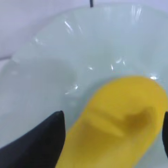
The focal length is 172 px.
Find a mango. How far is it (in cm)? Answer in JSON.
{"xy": [120, 119], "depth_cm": 13.6}
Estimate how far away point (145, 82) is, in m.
0.160
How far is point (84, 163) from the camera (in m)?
0.131
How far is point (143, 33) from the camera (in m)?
0.176
